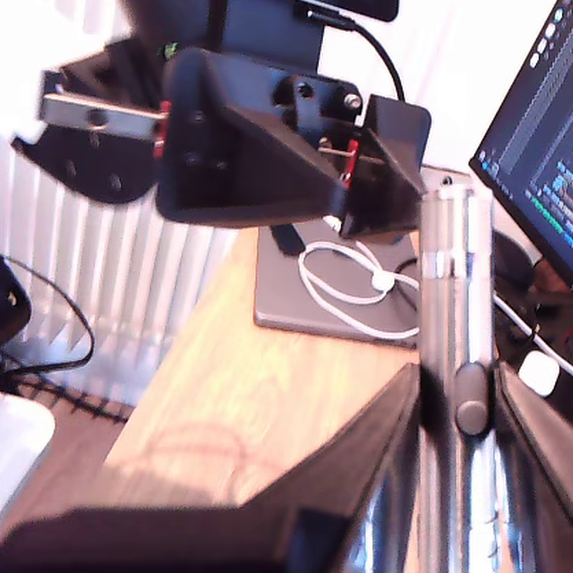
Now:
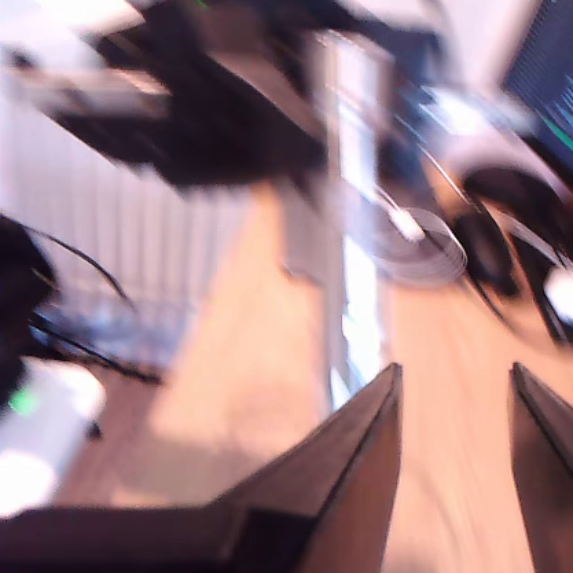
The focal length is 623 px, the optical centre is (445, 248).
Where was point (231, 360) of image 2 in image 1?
[190, 401]
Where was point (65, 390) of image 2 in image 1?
[17, 420]
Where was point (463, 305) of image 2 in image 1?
hidden
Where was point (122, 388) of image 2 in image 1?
[72, 420]
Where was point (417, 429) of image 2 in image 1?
hidden
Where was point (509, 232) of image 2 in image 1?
hidden
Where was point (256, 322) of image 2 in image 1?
[219, 363]
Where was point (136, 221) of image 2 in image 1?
[106, 250]
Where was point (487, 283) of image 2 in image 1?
hidden
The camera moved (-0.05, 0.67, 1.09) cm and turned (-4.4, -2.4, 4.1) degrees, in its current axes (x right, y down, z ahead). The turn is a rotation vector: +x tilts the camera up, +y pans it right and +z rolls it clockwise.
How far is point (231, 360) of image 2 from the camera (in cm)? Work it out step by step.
Same point in image 1: (190, 401)
Lens distortion: small
Corrected for the turn = (190, 401) rotated by (4.4, 2.4, -4.1) degrees = (233, 365)
Disparity in y = 365 − 360 = 5 px, too small to triangulate
Estimated depth ≈ 56.1 cm
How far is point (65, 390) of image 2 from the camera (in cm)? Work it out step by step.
Same point in image 1: (17, 420)
Lens distortion: small
Corrected for the turn = (17, 420) rotated by (4.4, 2.4, -4.1) degrees = (73, 393)
Disparity in x = 73 − 65 = 8 px, too small to triangulate
Estimated depth ≈ 49.0 cm
